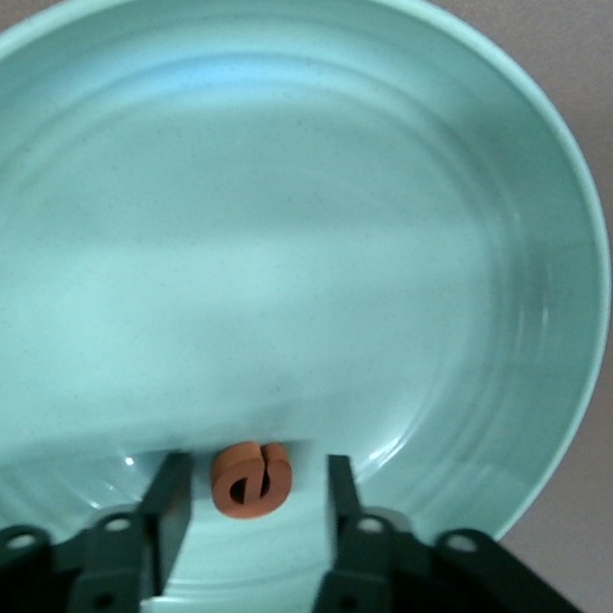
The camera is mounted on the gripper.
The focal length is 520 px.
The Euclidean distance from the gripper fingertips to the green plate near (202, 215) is 3.5 in.
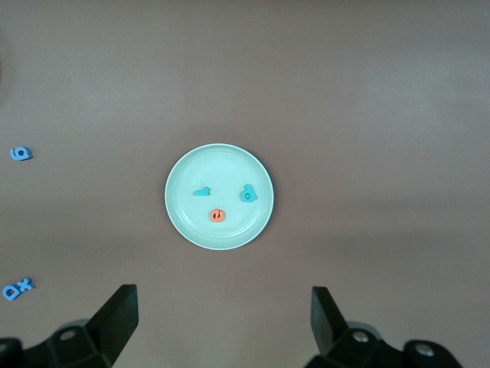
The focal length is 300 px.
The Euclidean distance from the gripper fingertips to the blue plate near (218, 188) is 15.8 in.
